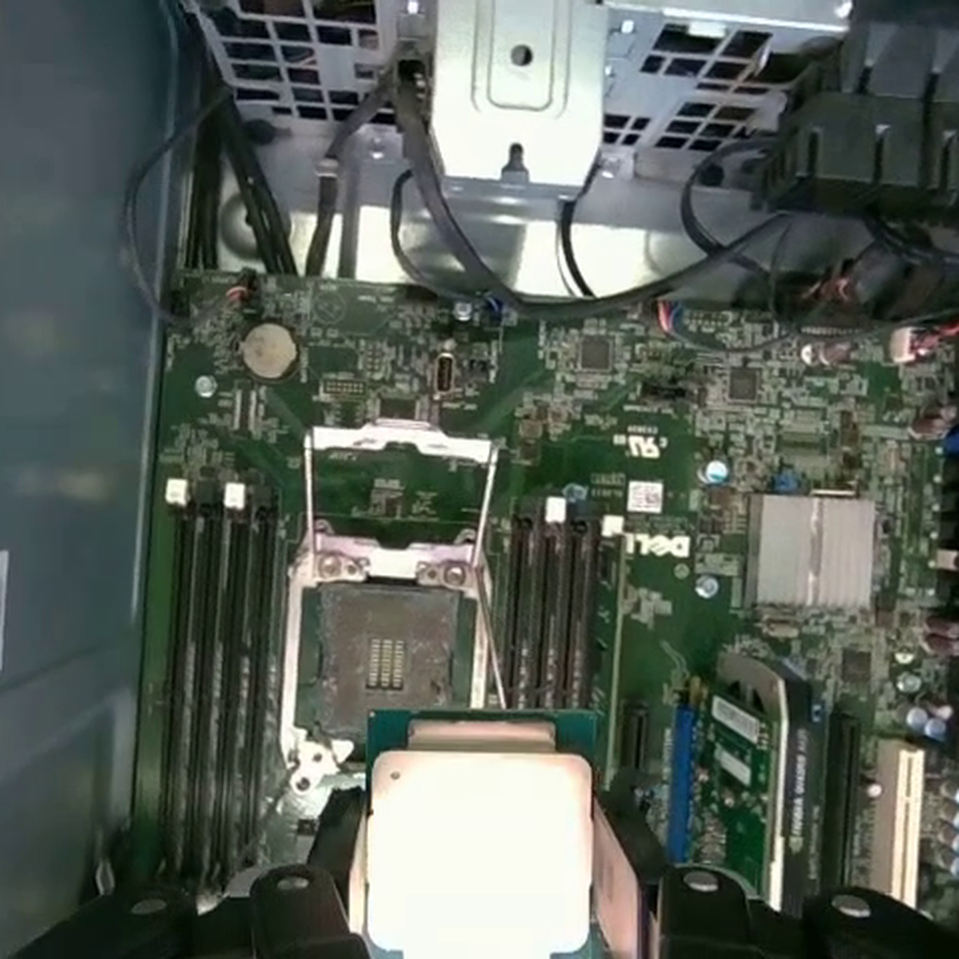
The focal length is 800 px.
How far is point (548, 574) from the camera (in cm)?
29.8
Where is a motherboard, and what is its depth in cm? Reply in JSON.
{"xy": [698, 460], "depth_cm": 30.5}
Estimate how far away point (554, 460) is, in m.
0.303
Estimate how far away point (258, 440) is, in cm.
29.9
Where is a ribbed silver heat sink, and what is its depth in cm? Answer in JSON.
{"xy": [816, 550], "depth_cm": 29.7}
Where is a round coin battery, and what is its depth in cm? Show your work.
Pixel: (268, 354)
Edges: (250, 331), (288, 369)
Apparent size = √((288 − 250)² + (369 − 331)²) = 54 px
True size ≈ 2.0 cm
Distance = focal length × true size ÷ apparent size = 800 × 2.0 ÷ 54 = 29.6 cm
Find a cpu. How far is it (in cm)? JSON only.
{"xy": [468, 850], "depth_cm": 15.0}
